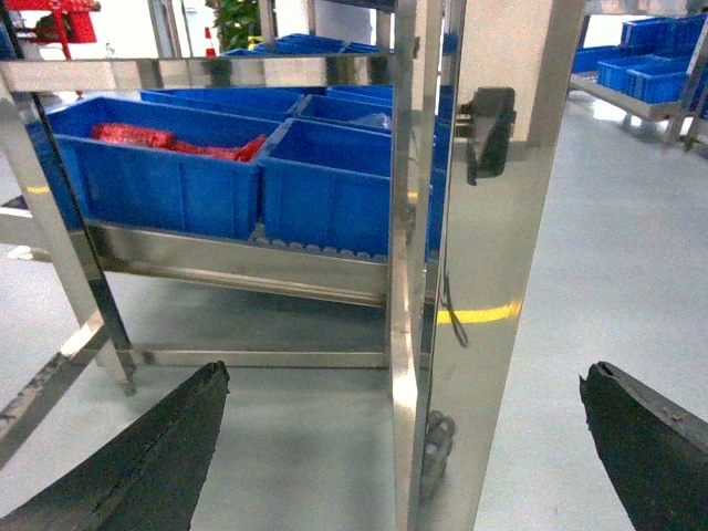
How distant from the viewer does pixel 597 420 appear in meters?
0.093

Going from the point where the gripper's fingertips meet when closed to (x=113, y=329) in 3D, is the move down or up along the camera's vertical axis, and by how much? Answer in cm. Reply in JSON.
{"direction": "down", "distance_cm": 8.2}

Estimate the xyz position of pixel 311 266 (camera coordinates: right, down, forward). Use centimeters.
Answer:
(-10.0, -1.9, 89.4)

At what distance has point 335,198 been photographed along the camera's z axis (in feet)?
2.854

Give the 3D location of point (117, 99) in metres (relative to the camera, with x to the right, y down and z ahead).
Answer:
(-0.595, -0.433, 1.081)

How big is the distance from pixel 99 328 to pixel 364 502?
1.870 feet

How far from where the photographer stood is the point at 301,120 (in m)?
1.112

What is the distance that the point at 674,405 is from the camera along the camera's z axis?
8.1cm

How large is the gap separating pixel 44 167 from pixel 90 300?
0.247m

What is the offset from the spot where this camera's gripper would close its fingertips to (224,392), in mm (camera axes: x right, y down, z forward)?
(-42, 5, 4)

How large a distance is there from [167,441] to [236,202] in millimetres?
841

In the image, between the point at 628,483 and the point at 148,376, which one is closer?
the point at 628,483

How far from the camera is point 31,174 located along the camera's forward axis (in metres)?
0.684

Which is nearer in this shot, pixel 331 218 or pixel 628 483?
pixel 628 483

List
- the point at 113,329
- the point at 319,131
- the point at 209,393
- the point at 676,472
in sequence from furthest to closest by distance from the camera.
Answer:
1. the point at 319,131
2. the point at 113,329
3. the point at 209,393
4. the point at 676,472

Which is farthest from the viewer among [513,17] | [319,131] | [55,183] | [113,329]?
[319,131]

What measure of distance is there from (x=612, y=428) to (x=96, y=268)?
906 millimetres

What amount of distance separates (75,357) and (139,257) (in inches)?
8.90

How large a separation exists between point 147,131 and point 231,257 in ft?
1.536

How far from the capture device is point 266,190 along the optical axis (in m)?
0.862

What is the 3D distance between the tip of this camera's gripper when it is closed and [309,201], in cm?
80.0

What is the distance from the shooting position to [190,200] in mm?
873

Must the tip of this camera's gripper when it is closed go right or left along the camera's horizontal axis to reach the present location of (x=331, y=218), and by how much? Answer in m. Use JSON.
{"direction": "left", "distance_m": 0.070}

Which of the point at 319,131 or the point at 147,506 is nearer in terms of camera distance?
the point at 147,506

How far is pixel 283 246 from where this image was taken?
2.949 ft

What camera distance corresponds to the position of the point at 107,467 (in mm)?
70

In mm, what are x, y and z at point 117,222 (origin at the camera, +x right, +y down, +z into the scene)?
(-481, -104, 875)
